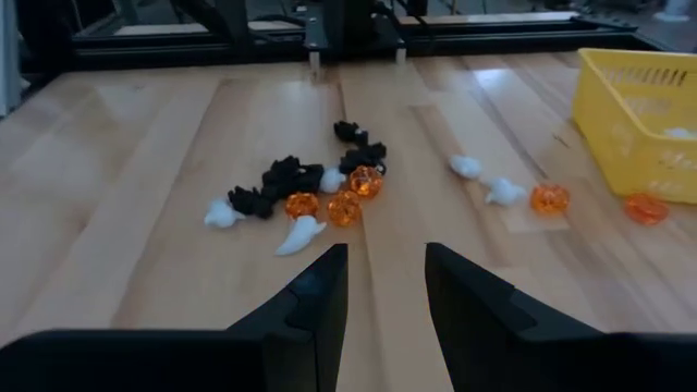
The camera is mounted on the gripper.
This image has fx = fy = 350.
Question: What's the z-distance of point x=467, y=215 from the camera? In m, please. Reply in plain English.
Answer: The camera is 0.237 m from point x=467, y=215.

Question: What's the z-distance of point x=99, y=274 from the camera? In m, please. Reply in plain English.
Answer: The camera is 0.201 m from point x=99, y=274.

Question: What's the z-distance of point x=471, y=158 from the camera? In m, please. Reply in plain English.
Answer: The camera is 0.266 m from point x=471, y=158.

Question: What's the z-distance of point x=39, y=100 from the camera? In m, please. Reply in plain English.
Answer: The camera is 0.368 m from point x=39, y=100.

